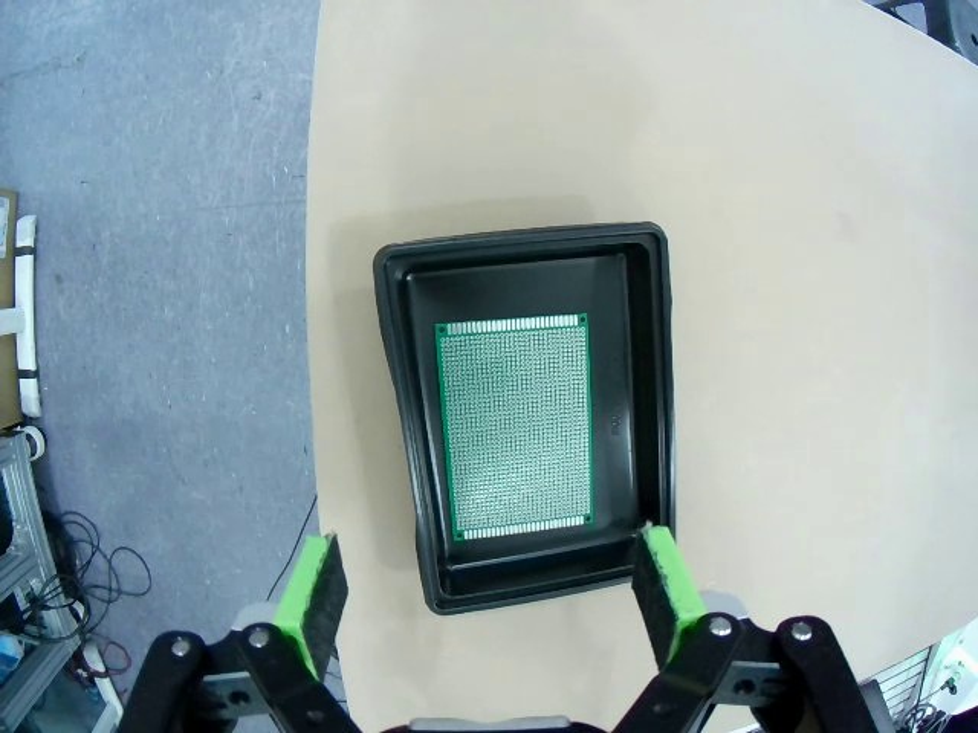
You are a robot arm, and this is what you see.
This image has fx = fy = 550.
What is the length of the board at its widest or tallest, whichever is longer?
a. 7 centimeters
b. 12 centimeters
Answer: b. 12 centimeters
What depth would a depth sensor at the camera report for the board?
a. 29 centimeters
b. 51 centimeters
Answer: a. 29 centimeters
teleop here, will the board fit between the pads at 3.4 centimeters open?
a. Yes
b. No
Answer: b. No
